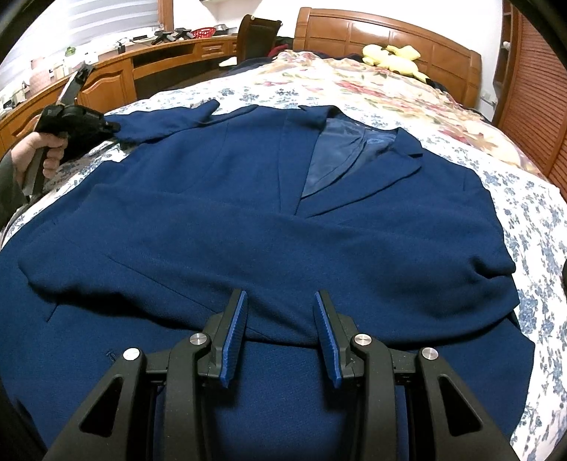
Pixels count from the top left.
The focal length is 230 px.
### What's the 3D distance pixel <101, 270> to pixel <356, 101>? Reply in plain English.
Around 25.7 inches.

### What depth would a depth sensor at the camera report for pixel <295, 431>? Reply in plain English.
Looks like 3.1 inches.

### Tell me how far it is between pixel <298, 64> and pixel <423, 242>. Reply in plain English.
Roughly 53.7 inches.

### Quick one: depth of pixel <356, 101>? Reply in plain English.
Approximately 21.2 inches.

### Looking at this photo, what's the depth of pixel <423, 242>? Reply in plain English.
Close to 5.3 inches.

